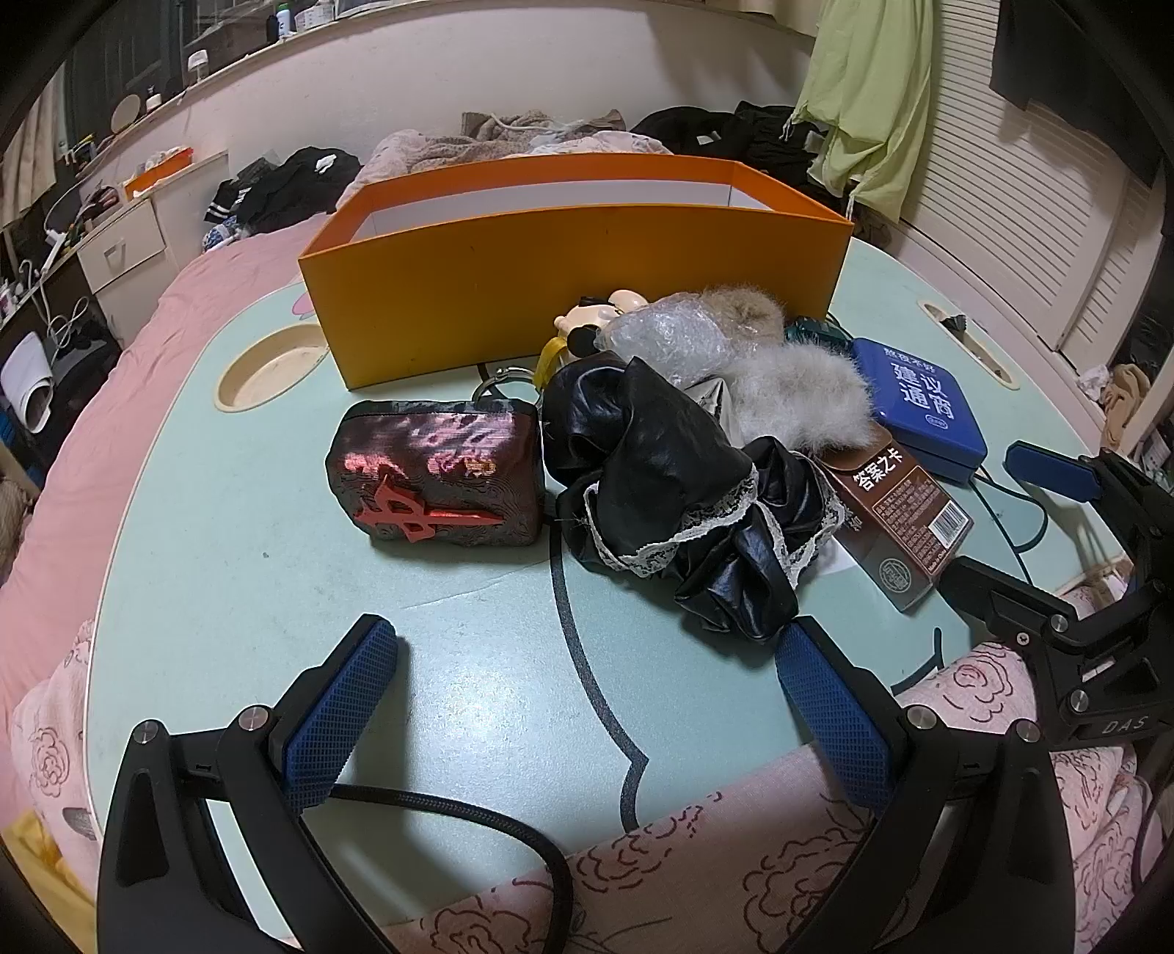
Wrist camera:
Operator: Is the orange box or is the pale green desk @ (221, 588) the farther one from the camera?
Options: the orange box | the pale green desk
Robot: the orange box
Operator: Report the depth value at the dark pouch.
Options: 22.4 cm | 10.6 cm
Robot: 10.6 cm
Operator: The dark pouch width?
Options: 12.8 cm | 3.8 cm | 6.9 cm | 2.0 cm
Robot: 3.8 cm
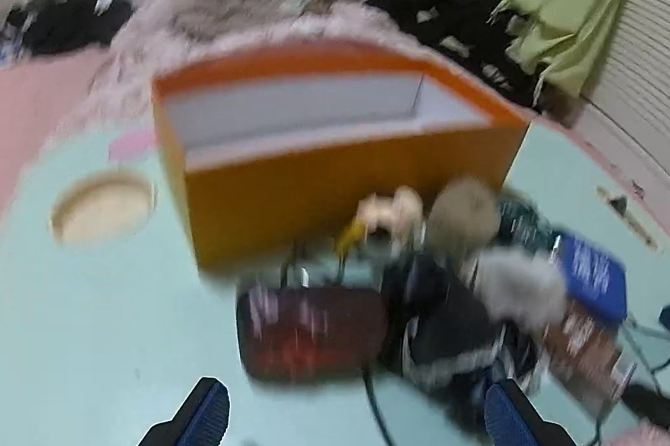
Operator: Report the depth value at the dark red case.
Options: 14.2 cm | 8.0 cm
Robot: 14.2 cm
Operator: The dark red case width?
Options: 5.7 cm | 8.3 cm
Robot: 5.7 cm
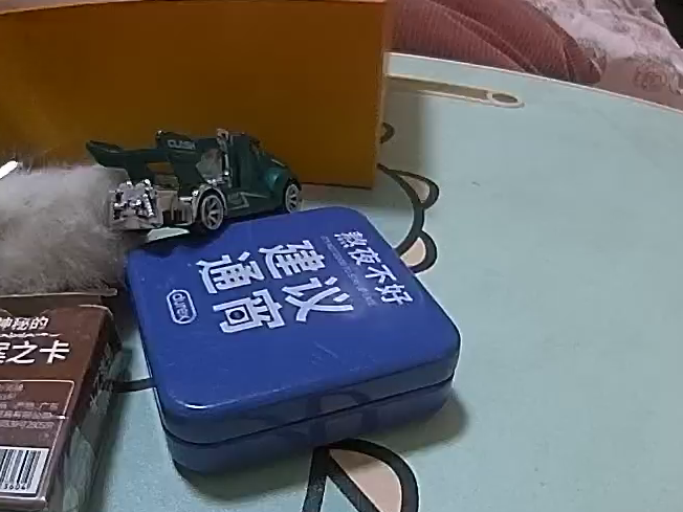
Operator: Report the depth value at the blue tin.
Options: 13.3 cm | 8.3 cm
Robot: 13.3 cm
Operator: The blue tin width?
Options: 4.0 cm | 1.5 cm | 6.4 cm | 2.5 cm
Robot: 6.4 cm
